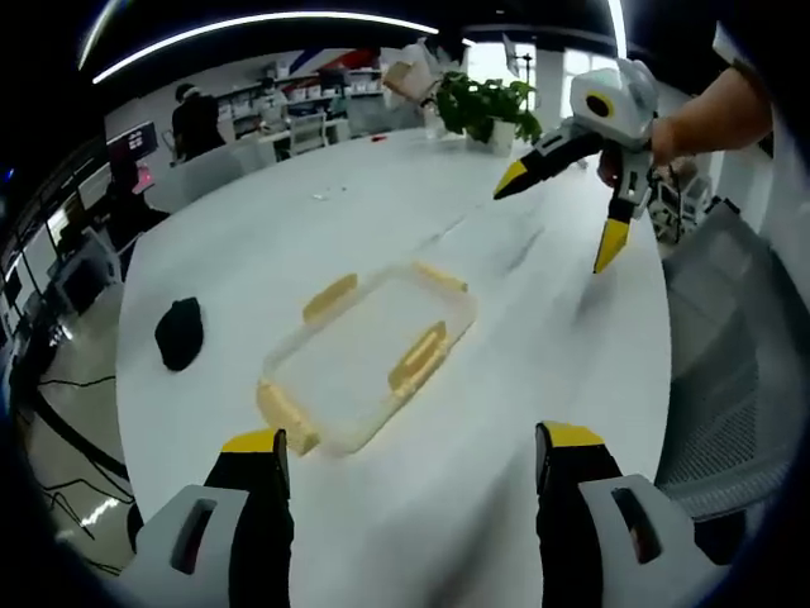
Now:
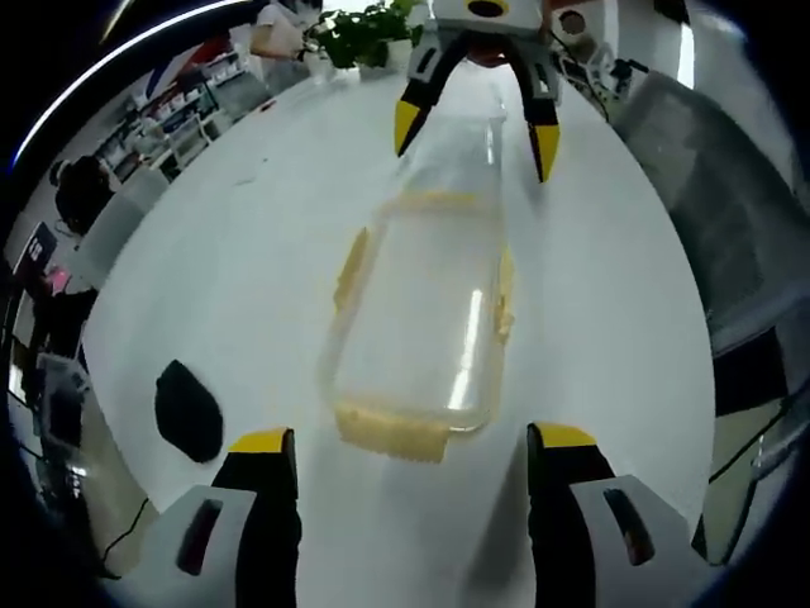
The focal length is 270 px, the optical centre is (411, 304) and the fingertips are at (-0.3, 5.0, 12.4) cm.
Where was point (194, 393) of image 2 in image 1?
[193, 325]
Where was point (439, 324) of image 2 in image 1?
[364, 368]
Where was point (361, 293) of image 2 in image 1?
[329, 318]
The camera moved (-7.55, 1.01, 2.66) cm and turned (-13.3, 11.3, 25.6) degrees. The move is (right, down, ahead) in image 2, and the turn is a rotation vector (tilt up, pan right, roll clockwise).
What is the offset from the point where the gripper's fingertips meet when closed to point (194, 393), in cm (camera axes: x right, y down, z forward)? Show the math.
Same point in image 1: (193, 325)
Lens distortion: too large to triangulate
Depth by eye ≈ 15.5 cm
Right of the camera ≈ -17.5 cm
Down from the camera ≈ 7.1 cm
Offset = (right, down, depth) - fingertips = (-17.5, 7.1, 15.5) - (-0.3, 5.0, 12.4) = (-17.2, 2.1, 3.1) cm
Between the fingers? no
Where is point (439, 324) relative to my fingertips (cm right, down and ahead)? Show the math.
Same point in image 1: (364, 368)
Lens distortion: small
Without the rotation = (364, 368) rotated by (13.3, -11.3, -25.6) degrees = (330, 333)
Disparity in x = 330 - 439 = -109 px
Pixels from centre = 330 - 411 = -81 px
Depth = (focal length * move right - pixels from centre * move ahead) / disparity = (270 * (-7.55) - (-81) * 2.66) / (-109) = (-2038.5 - (-215.46)) / (-109) = -1823.04 / (-109) = 16.7 cm
Right of the camera = (x - centre x) * depth / focal length = (439 - 411) * 16.7 / 270 = 1.7 cm
Down from the camera = (y - centre y) * depth / focal length = (324 - 304) * 16.7 / 270 = 1.2 cm
Offset = (right, down, depth) - fingertips = (1.7, 1.2, 16.7) - (-0.3, 5.0, 12.4) = (2.0, -3.8, 4.3) cm
Between the fingers? no
